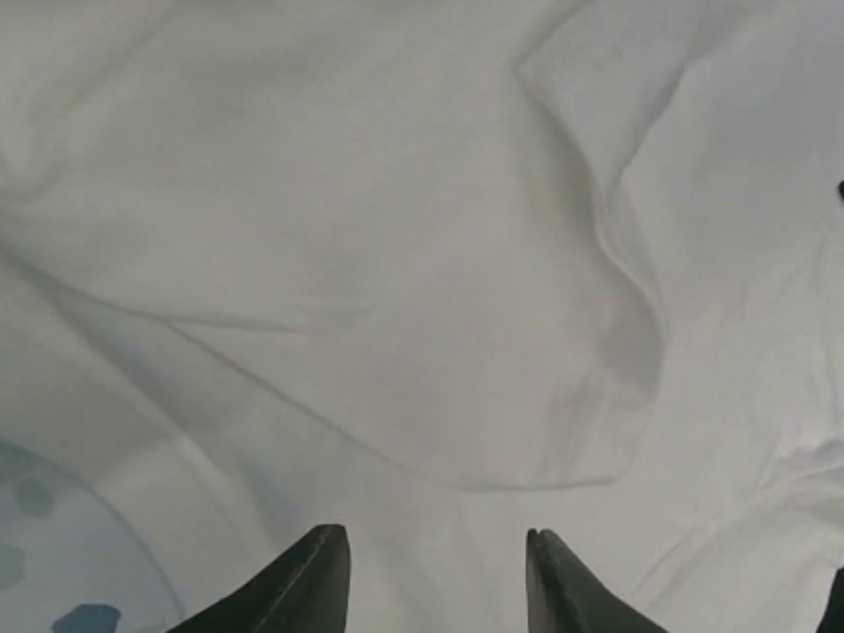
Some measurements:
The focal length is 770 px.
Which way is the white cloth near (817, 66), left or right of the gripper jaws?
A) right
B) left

A

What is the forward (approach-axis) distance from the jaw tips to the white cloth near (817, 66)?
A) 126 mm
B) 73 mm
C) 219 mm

C

